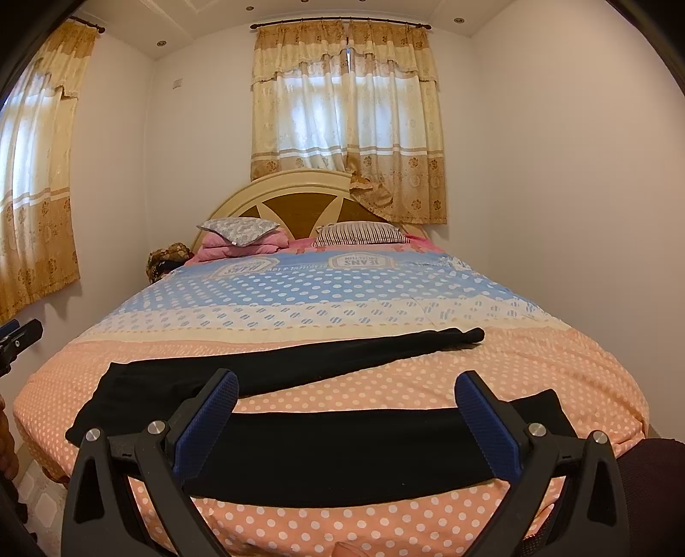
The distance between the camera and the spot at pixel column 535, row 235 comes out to 1.35 meters.
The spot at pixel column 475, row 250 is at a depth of 2.07 meters.
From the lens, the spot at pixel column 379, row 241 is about 1.64 meters away.
